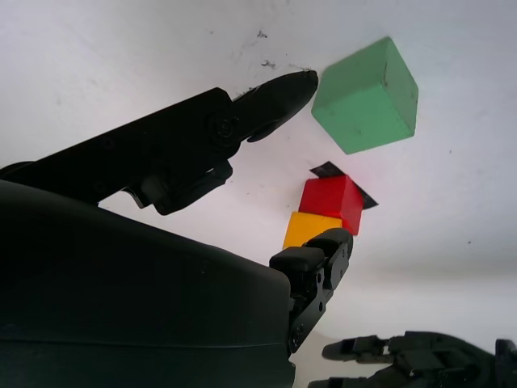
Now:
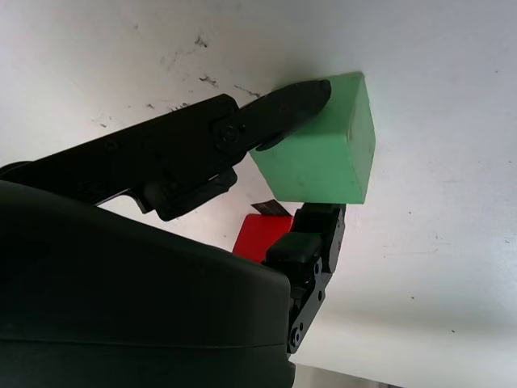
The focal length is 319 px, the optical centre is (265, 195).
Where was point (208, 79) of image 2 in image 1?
[269, 64]
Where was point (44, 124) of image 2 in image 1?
hidden
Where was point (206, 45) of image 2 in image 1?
[266, 36]
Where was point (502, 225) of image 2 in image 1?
out of view
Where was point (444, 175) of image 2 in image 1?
[475, 113]
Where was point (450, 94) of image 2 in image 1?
[466, 40]
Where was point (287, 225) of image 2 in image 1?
[342, 185]
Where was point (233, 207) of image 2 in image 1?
[293, 174]
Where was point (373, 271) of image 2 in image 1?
[426, 220]
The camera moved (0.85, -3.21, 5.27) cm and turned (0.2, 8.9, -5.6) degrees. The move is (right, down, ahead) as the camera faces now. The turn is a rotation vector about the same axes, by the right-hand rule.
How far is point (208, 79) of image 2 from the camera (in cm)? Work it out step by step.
In image 1: (269, 64)
Lens distortion: small
Corrected for the turn = (269, 64) rotated by (-0.2, -8.9, 5.6) degrees = (232, 63)
Parallax in x = 232 - 208 = 24 px
Pixels from centre = 232 - 265 = -33 px
Depth = (focal length · move right - pixels from centre · move ahead) / parallax = (319 · 0.85 - (-33) · 5.27) / 24 = (271.15 - (-173.91)) / 24 = 445.06 / 24 = 18.5 cm
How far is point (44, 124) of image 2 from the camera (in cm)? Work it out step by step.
In image 1: hidden, so can't triangulate
Depth by eye ≈ 29.0 cm
